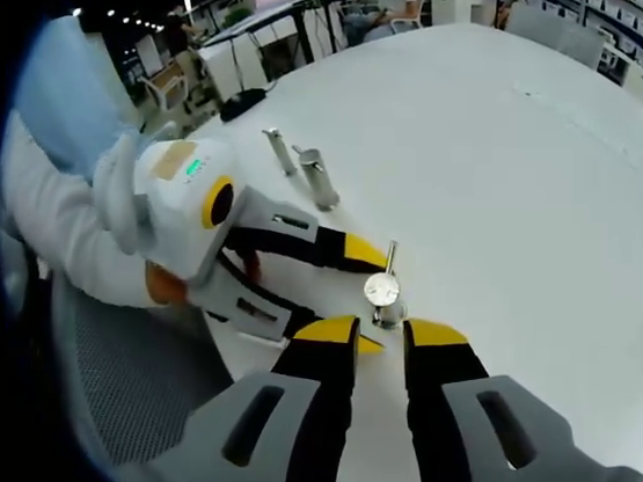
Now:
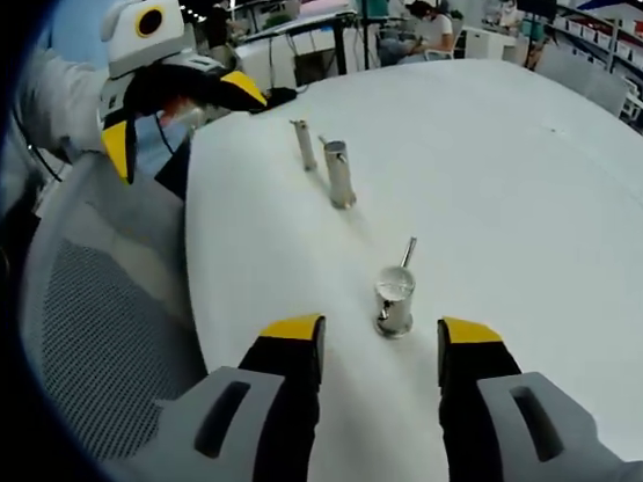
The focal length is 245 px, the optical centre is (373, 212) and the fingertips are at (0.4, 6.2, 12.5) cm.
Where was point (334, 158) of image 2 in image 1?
[310, 167]
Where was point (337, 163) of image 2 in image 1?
[315, 172]
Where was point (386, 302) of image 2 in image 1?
[376, 306]
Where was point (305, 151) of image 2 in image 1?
[282, 158]
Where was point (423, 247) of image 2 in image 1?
[408, 239]
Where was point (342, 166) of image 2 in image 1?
[320, 174]
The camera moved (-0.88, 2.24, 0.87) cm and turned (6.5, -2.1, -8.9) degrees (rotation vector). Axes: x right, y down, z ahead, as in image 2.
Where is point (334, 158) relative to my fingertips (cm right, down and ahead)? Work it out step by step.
Match in image 1: (310, 167)
Lens distortion: small
Without the rotation = (310, 167) rotated by (-6.5, 2.1, 8.9) degrees = (326, 187)
Parallax in y = 187 - 158 = 29 px
Pixels from centre = 187 - 212 = -25 px
Depth = (focal length * move down - pixels from centre * move ahead) / parallax = (245 * 2.24 - (-25) * 0.87) / 29 = (548.8 - (-21.75)) / 29 = 570.55 / 29 = 19.7 cm
Right of the camera ~ -3.3 cm
Down from the camera ~ -4.5 cm
From the fingertips = (right, down, depth) - fingertips = (-3.3, -4.5, 19.7) - (0.4, 6.2, 12.5) = (-3.7, -10.7, 7.2) cm
Between the fingers? no
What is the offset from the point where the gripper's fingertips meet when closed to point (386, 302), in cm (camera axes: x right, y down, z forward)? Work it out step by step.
Match in image 1: (376, 306)
Lens distortion: small
Without the rotation = (376, 306) rotated by (-6.5, 2.1, 8.9) degrees = (368, 339)
Parallax in y = 339 - 302 = 37 px
Pixels from centre = 339 - 212 = 127 px
Depth = (focal length * move down - pixels from centre * move ahead) / parallax = (245 * 2.24 - 127 * 0.87) / 37 = (548.8 - 110.49) / 37 = 438.31 / 37 = 11.8 cm
Right of the camera ~ 0.7 cm
Down from the camera ~ 4.6 cm
From the fingertips = (right, down, depth) - fingertips = (0.7, 4.6, 11.8) - (0.4, 6.2, 12.5) = (0.3, -1.6, -0.7) cm
Between the fingers? maybe
